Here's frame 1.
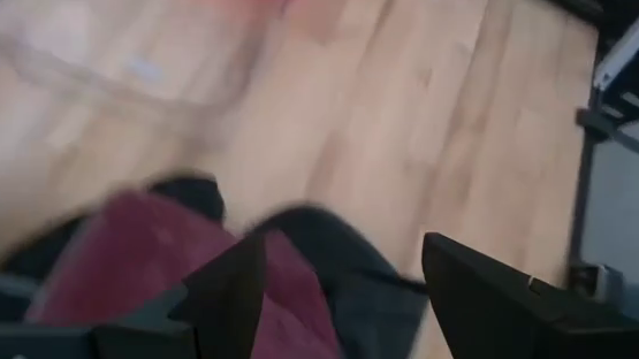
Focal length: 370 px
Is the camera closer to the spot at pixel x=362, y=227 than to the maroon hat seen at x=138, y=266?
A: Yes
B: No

B

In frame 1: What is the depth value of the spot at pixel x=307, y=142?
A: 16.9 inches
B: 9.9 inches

A

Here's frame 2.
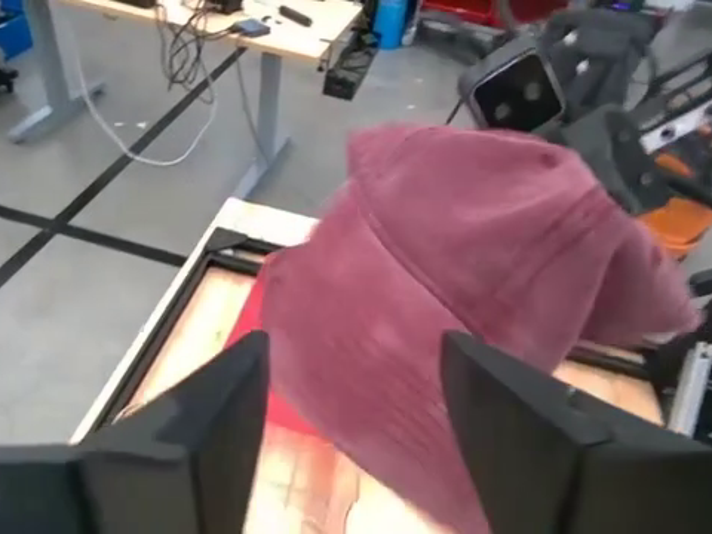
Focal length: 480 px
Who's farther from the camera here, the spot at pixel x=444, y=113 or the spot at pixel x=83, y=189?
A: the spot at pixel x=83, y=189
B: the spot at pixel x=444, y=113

B

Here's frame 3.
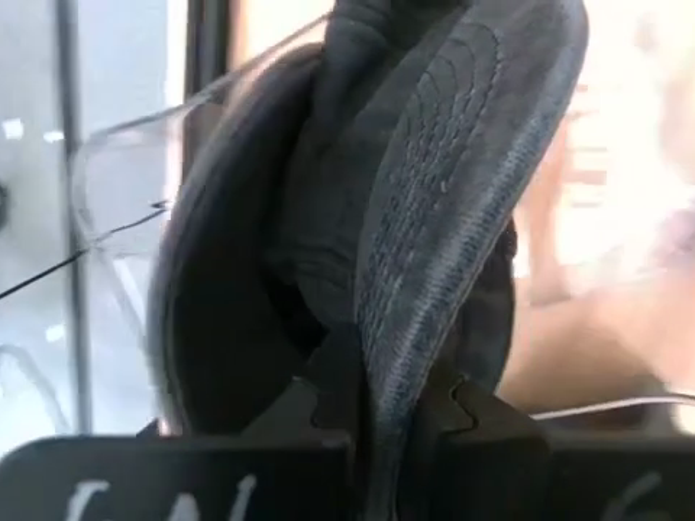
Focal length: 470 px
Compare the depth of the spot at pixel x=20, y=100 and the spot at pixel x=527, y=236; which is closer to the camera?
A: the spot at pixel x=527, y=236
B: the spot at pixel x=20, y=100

A

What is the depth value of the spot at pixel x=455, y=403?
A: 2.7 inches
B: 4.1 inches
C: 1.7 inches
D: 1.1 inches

A

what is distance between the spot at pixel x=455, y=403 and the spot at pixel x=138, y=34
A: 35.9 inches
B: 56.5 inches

B

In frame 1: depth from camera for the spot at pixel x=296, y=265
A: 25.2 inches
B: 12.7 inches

B

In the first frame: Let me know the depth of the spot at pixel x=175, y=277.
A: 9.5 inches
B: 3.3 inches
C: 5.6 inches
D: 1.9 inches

A

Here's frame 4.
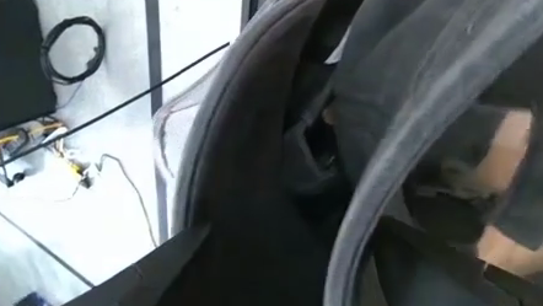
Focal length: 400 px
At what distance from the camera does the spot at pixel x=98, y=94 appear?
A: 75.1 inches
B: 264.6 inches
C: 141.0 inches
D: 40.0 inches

A

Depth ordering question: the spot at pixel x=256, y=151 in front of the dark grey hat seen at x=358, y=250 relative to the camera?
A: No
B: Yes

A

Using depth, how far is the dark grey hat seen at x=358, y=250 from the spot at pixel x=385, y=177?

0.7 inches.

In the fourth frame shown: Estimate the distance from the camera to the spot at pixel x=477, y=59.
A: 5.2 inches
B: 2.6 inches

B

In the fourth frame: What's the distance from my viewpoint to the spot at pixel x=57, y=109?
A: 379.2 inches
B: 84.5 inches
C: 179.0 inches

B

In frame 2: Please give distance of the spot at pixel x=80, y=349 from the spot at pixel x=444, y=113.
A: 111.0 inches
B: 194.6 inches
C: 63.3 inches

A

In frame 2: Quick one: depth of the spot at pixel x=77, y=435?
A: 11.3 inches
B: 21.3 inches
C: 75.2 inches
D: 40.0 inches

B

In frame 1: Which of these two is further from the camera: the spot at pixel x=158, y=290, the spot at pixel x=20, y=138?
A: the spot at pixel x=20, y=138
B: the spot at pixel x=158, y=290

A

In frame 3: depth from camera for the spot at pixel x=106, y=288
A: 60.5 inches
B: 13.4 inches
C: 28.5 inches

A

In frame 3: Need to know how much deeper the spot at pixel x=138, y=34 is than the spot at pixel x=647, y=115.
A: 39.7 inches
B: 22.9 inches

A

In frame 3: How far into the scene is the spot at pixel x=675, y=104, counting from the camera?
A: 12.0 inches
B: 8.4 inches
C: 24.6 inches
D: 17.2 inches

B

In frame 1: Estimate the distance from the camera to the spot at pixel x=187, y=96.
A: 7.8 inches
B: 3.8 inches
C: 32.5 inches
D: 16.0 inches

D

